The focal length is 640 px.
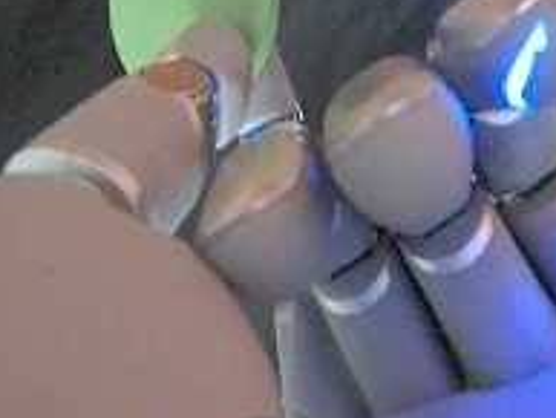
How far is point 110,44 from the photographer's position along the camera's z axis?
0.606m

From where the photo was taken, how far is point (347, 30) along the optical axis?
549 mm

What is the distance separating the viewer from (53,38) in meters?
0.625

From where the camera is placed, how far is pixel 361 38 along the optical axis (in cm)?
54.7

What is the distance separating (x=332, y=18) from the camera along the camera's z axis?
1.809 ft
